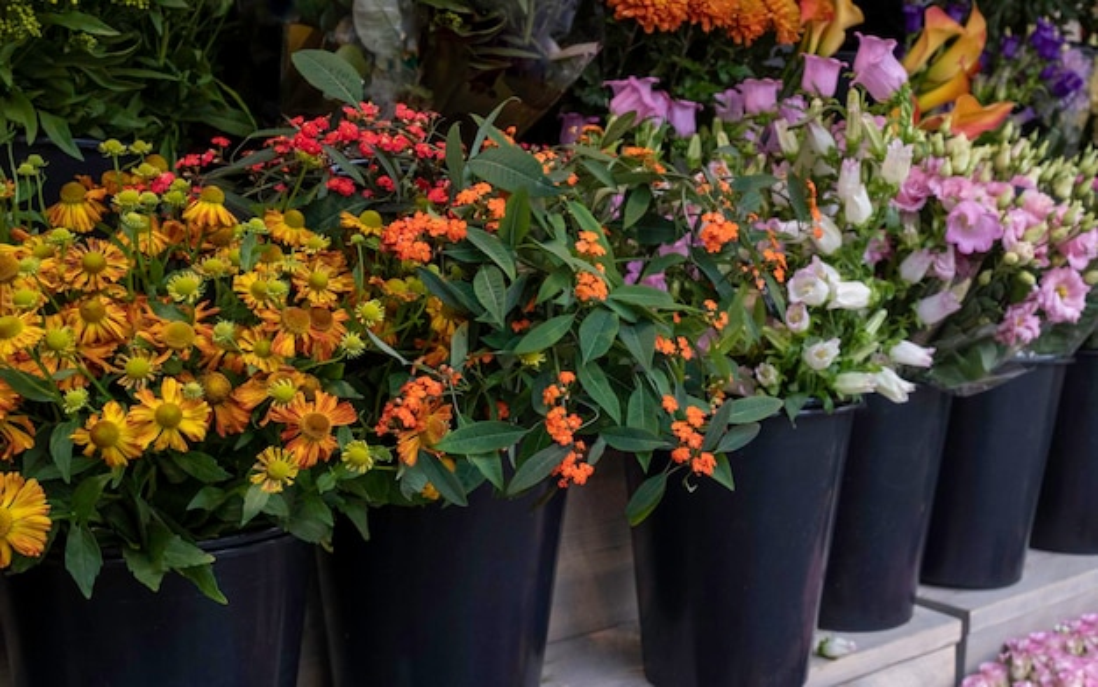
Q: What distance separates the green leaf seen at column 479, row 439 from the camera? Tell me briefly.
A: It's roughly 1.40 m from the lens.
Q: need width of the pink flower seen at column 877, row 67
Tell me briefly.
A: Maybe 0.05 m.
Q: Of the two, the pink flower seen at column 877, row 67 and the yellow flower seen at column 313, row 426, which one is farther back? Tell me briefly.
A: Probably the pink flower.
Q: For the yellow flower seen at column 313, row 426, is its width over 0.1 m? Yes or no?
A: no
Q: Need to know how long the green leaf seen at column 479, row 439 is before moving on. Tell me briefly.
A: close to 0.07 m
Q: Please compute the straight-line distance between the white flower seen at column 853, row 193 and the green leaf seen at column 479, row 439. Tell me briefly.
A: About 0.54 m, straight-line.
